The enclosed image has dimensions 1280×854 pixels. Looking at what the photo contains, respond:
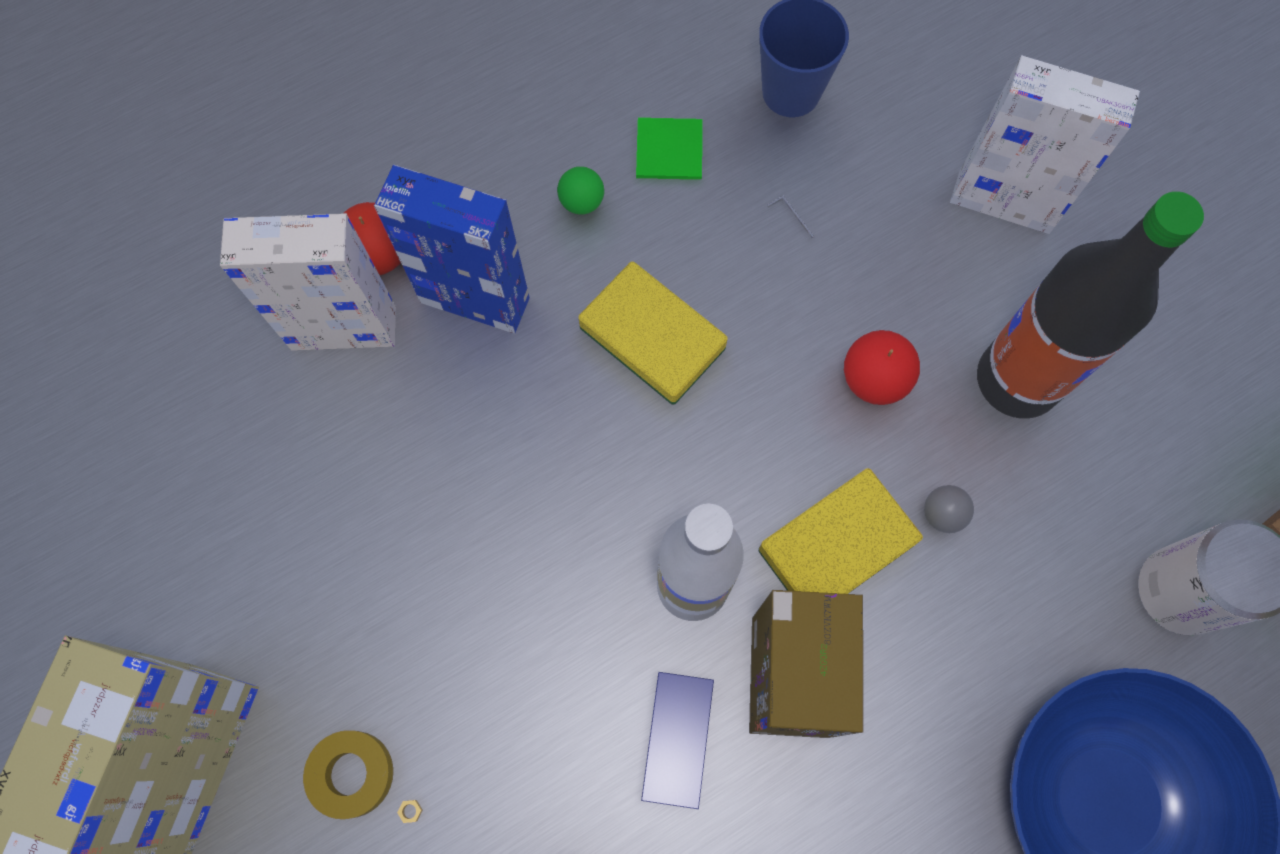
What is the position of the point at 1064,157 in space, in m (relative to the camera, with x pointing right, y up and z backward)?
(0.346, 0.220, -0.902)

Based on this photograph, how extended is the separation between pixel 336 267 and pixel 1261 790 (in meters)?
0.786

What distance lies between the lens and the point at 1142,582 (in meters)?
0.904

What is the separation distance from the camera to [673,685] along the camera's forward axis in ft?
2.842

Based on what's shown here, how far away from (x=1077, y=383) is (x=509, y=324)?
47.3 cm

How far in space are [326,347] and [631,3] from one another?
451mm

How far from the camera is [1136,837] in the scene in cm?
85.4

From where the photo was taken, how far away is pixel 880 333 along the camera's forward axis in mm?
928

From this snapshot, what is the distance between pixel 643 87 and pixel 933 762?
65.9cm

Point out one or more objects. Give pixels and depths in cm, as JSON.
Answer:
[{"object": "sponge", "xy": [652, 332], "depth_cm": 95.5}, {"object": "box", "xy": [678, 740], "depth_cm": 85.4}]

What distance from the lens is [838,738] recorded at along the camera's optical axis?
88.0 centimetres

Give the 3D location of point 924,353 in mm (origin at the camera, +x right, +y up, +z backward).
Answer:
(251, 65, -977)

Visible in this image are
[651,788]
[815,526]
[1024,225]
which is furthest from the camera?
[1024,225]

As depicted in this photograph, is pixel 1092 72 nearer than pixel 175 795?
No

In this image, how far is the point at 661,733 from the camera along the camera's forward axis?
0.856 meters

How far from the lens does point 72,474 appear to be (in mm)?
946

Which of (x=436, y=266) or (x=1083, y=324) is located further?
(x=436, y=266)

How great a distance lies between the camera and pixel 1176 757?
0.863 metres
